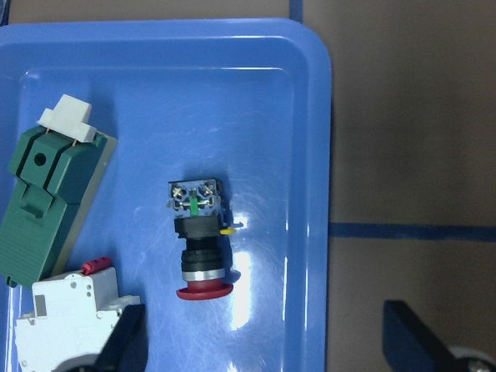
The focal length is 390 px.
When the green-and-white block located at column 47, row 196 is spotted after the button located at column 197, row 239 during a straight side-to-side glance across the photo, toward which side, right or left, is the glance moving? left
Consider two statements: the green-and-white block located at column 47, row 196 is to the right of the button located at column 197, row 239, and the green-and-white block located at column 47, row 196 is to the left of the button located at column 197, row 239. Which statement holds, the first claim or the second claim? the second claim
